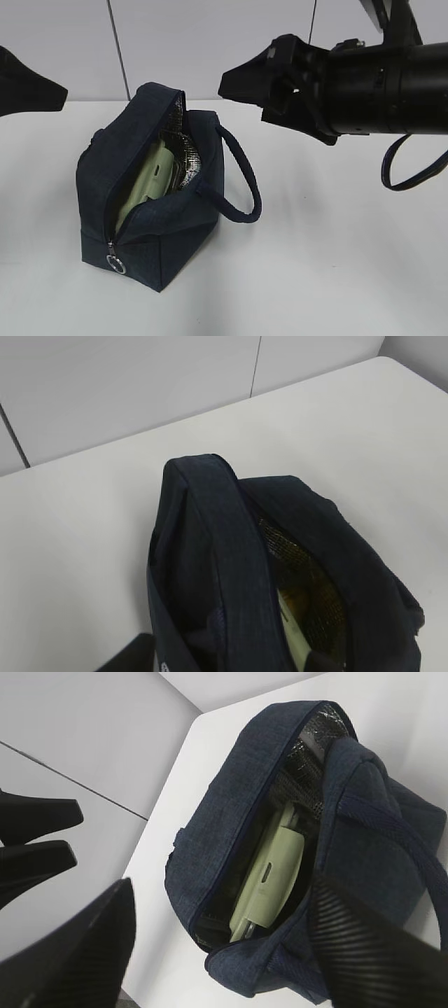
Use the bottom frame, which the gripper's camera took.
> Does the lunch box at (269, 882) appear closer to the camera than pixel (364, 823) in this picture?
nope
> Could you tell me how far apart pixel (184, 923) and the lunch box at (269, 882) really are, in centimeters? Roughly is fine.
They're about 8 centimeters apart.
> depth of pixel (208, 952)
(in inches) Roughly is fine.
Approximately 12 inches.
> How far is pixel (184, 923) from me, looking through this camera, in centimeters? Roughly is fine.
Depth: 30 centimeters.
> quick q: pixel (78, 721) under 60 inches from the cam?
yep
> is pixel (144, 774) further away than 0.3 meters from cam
yep
